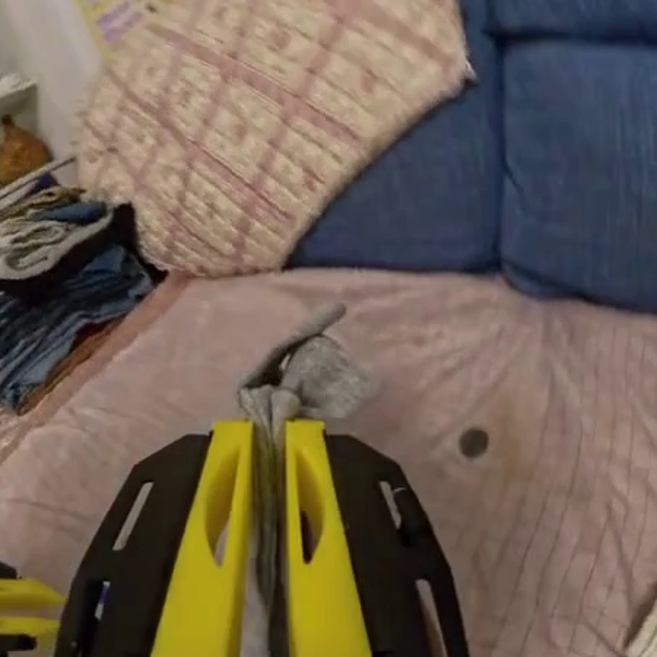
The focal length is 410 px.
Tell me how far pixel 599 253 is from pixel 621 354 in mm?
113

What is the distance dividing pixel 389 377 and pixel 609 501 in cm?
24.8

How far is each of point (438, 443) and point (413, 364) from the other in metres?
0.114

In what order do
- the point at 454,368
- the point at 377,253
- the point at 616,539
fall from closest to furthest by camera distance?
the point at 616,539
the point at 454,368
the point at 377,253

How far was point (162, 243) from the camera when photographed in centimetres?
81.4

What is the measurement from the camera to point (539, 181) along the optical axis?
0.445m

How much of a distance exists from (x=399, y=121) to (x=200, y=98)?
1.185 ft

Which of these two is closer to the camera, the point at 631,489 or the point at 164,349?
the point at 631,489

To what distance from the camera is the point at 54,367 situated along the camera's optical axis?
28.07 inches

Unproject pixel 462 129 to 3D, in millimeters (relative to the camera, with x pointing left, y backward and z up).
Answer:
(-168, -492, 255)

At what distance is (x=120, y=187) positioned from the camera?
0.857 meters

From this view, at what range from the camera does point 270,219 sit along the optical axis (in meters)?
0.649

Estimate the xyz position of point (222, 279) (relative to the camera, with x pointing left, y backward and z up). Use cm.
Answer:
(19.9, -77.8, 9.7)

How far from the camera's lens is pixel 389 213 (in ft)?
1.866

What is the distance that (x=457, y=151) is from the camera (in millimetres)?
503

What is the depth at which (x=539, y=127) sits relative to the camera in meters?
0.434

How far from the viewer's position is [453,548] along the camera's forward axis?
269 mm

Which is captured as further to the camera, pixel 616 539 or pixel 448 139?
pixel 448 139

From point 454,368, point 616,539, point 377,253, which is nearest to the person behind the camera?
point 616,539

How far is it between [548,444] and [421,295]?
28.0 cm

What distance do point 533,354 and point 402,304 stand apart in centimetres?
18.7

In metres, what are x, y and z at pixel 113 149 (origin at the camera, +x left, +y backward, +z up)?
(0.477, -0.855, 0.438)
